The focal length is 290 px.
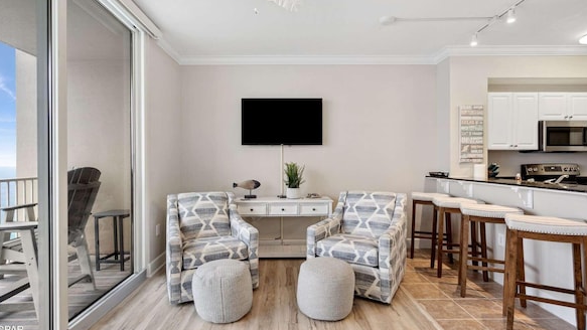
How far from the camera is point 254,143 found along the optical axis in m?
3.84

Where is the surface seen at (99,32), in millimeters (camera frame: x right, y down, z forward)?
(-1592, -1083, 2332)

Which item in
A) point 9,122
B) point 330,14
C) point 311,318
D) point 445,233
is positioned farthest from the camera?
point 445,233

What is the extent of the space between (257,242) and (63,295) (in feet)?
4.70

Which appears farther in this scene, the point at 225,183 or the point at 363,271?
the point at 225,183

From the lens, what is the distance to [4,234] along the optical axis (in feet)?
4.95

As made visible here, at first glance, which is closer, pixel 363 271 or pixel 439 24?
pixel 363 271

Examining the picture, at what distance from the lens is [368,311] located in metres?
2.36

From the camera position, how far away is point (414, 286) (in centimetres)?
283

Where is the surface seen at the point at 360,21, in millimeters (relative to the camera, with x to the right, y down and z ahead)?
(669, -1433, 2937)

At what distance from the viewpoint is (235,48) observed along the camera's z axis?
11.8ft

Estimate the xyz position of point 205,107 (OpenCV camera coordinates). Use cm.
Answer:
(-119, -78, 391)

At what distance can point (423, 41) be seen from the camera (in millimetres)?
3478

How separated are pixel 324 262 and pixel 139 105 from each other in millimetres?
2327

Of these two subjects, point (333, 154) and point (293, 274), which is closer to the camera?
point (293, 274)

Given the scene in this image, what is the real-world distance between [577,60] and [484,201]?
90.6 inches

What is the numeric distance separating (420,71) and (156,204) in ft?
12.2

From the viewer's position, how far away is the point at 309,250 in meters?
2.67

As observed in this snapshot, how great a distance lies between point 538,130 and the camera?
3.72m

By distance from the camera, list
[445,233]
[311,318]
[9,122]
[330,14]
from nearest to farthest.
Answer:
1. [9,122]
2. [311,318]
3. [330,14]
4. [445,233]

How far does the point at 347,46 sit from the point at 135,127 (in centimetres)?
259

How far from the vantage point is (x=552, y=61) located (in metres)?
3.68

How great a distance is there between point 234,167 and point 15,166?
2472 mm
